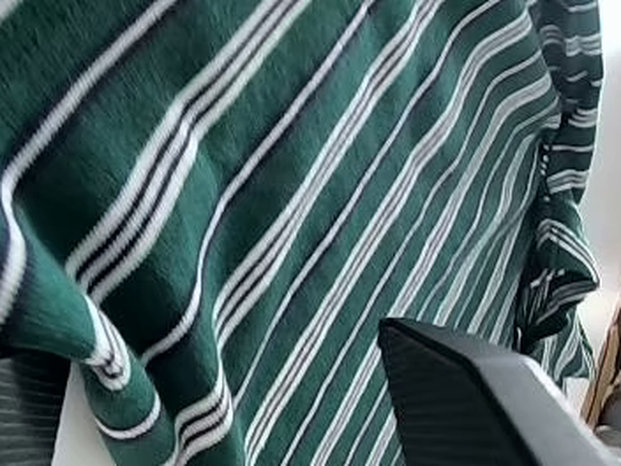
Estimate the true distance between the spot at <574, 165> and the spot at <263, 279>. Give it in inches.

9.4 inches.

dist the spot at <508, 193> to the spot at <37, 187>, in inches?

9.7 inches.

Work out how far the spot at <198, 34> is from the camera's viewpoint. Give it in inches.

3.7 inches.

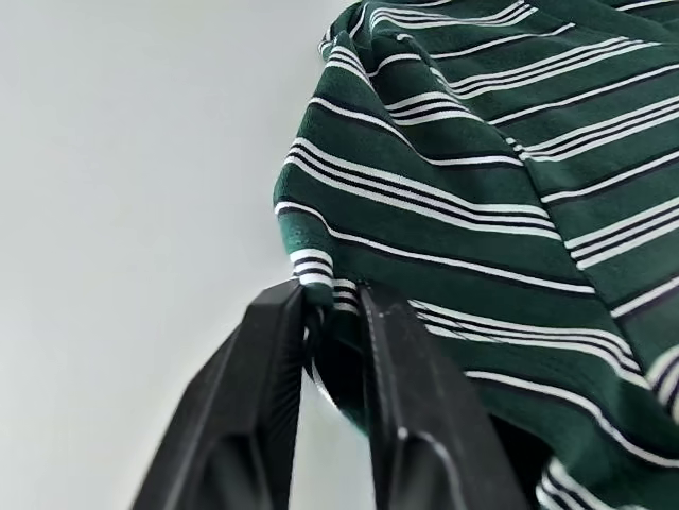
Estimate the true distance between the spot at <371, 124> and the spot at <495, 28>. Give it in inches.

3.8 inches.

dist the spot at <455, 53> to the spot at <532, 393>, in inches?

5.7 inches.

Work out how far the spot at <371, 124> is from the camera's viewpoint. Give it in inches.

4.6 inches.

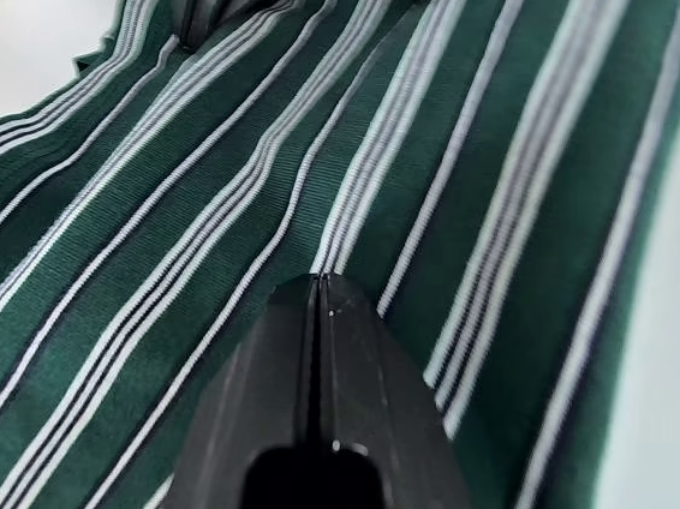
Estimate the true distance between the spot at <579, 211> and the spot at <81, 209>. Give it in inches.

5.5 inches.

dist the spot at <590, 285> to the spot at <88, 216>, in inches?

5.4 inches.

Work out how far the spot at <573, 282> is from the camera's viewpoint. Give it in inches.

3.4 inches.

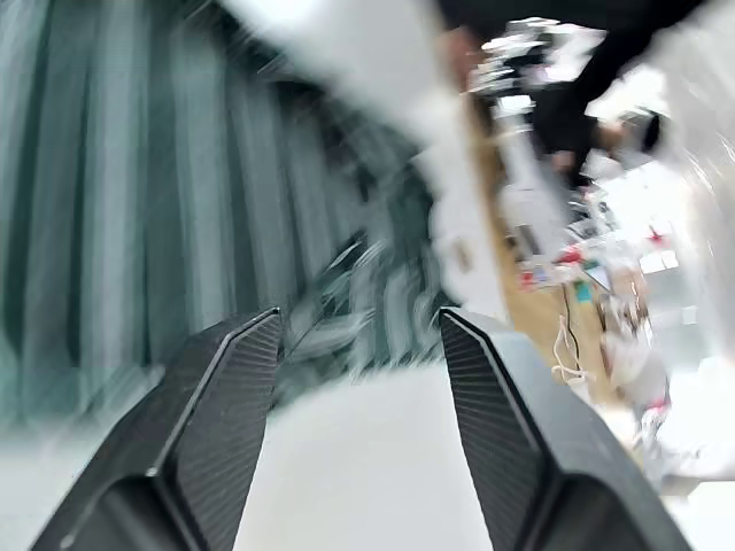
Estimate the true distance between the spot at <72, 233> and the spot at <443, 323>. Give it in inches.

4.9 inches.

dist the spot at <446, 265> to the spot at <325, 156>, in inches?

7.1 inches.

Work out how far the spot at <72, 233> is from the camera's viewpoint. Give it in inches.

4.6 inches.

